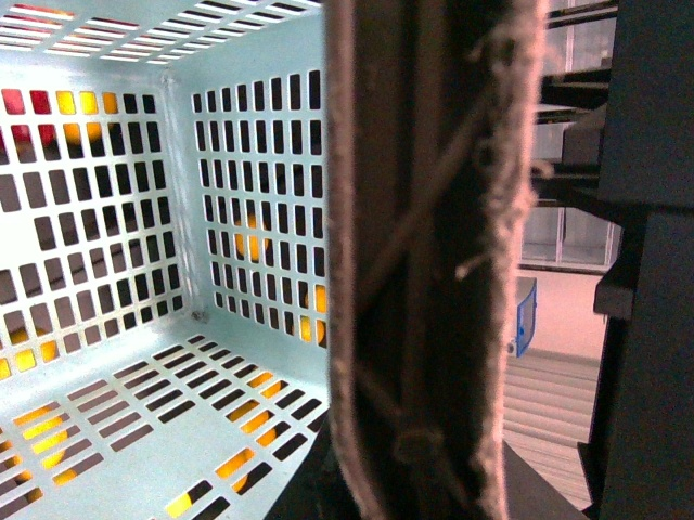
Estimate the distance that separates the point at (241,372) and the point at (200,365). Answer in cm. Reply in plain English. Just about 2.3 centimeters.
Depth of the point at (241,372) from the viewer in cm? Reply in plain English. 21.7 centimeters, roughly.
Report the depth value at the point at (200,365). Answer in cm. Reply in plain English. Roughly 20.1 centimeters.
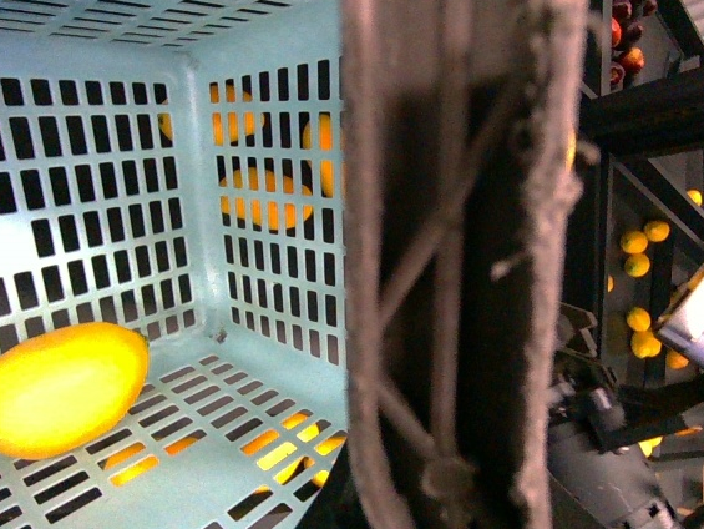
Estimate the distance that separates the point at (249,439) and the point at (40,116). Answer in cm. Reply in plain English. Just about 21.0 centimeters.
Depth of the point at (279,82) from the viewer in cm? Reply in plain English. 28.5 centimeters, roughly.
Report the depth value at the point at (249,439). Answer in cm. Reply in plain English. Roughly 27.9 centimeters.
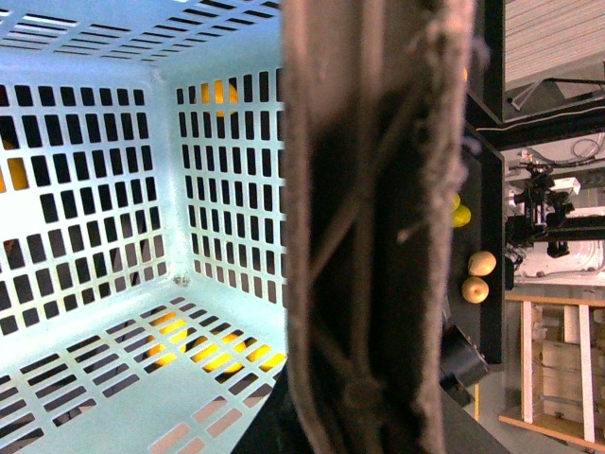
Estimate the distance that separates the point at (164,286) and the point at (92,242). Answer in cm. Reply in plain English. Just about 7.8 centimeters.
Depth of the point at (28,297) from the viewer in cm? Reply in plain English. 27.7 centimeters, roughly.
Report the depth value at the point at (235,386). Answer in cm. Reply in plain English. Roughly 26.8 centimeters.
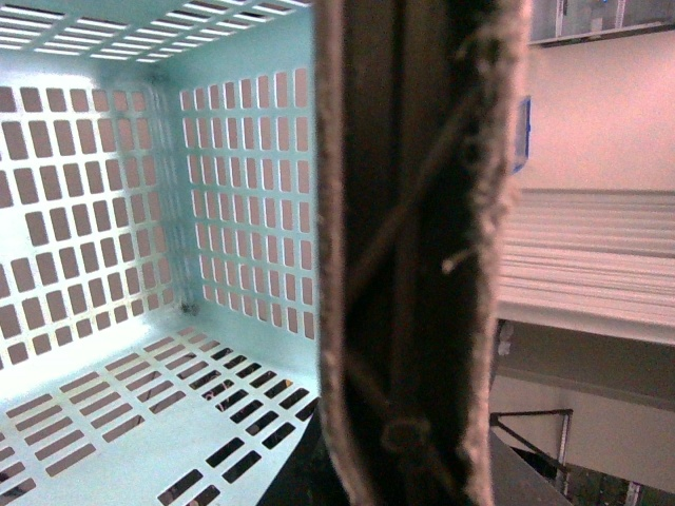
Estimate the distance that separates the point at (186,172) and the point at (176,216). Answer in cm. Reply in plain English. Just about 3.8 centimeters.
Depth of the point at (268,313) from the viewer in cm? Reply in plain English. 31.7 centimeters, roughly.
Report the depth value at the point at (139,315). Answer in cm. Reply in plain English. Roughly 33.0 centimeters.
